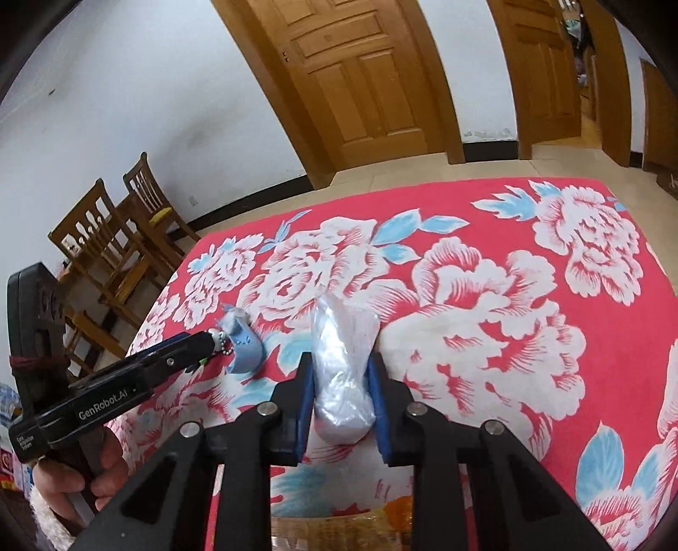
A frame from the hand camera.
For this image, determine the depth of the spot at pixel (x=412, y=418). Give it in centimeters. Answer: About 7.3 centimetres.
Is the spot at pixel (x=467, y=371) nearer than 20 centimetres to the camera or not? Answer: Yes.
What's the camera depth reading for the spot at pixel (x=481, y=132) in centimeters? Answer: About 105.8 centimetres.
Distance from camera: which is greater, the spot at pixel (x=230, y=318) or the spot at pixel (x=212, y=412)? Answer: The spot at pixel (x=230, y=318).
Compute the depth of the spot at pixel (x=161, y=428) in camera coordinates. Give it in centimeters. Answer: About 15.3 centimetres.
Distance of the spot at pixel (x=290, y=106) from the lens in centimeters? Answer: About 121.9 centimetres.
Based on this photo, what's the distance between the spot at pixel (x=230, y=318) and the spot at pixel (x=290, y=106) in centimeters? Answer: About 155.3 centimetres.
